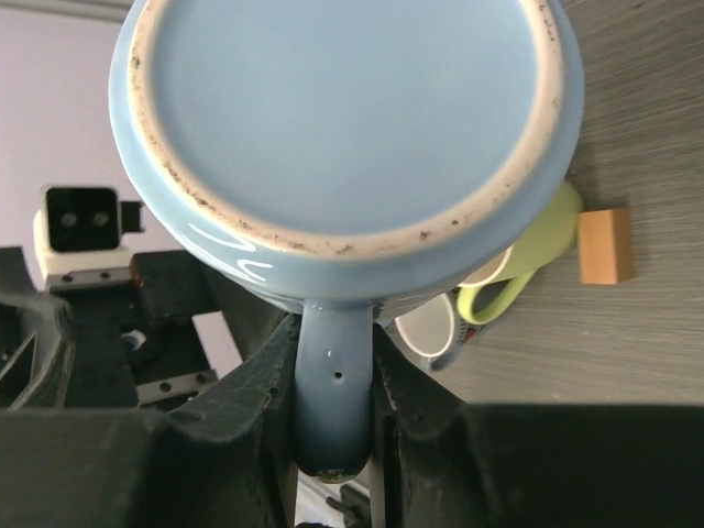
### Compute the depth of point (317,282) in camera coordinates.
8.9 cm.

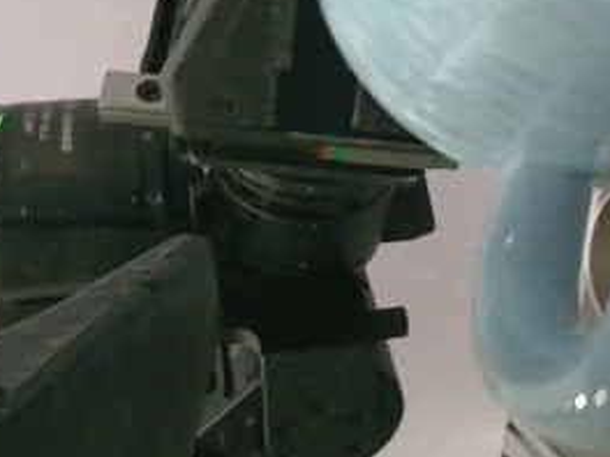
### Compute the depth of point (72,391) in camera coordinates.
10.3 cm.

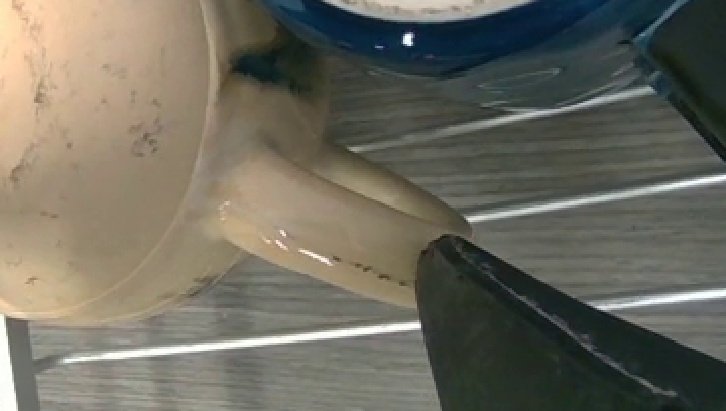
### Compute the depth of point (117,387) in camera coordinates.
29.0 cm.

